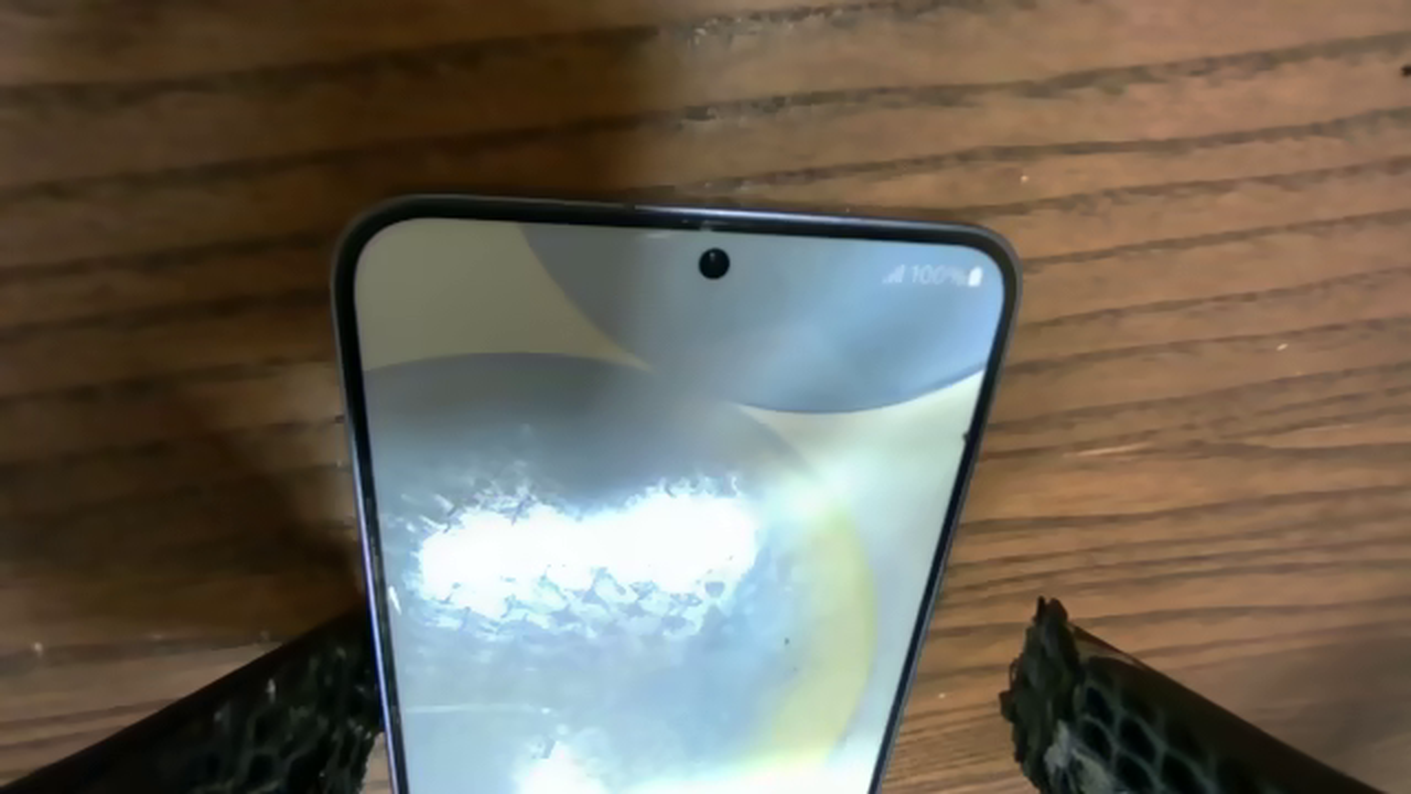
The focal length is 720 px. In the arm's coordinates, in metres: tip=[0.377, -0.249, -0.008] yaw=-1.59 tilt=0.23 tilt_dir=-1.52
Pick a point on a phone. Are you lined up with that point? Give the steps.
Phone: at (671, 486)
Going straight down, the gripper lands at: (693, 629)
Gap right in the image: about -0.002 m
Gap up in the image: about 0.024 m
Image right, in the arm's axes = (cos(yaw), sin(yaw)) = (cos(-1.59), sin(-1.59)) = (-0.019, -1.000)
Image up, in the arm's axes = (-sin(yaw), cos(yaw)) = (1.000, -0.019)
Move = gap right * image right + gap up * image up = -0.002 * (-0.019, -1.000) + 0.024 * (1.000, -0.019) = (0.024, 0.002) m
New position = tip + move = (0.377, -0.249) + (0.024, 0.002) = (0.401, -0.247) m
Distance to move = sqrt(0.024^2 + 0.002^2) = 0.024 m
Lined up (within 0.02 m)? 0.024 >= 0.02, so no
